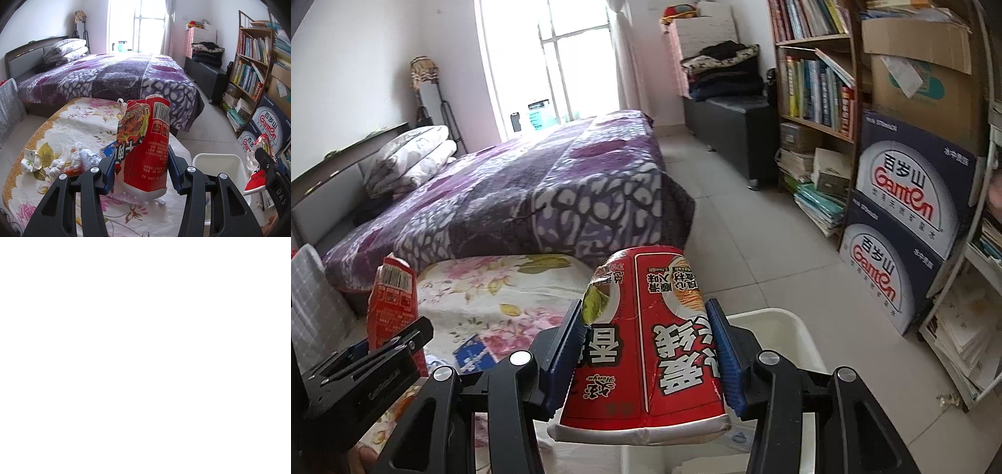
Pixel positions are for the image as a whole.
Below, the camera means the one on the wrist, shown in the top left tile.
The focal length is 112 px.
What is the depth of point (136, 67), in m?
0.690
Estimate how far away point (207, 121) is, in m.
0.876
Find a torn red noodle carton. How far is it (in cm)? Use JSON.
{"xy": [145, 144], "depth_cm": 8.4}
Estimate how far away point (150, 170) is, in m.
0.079
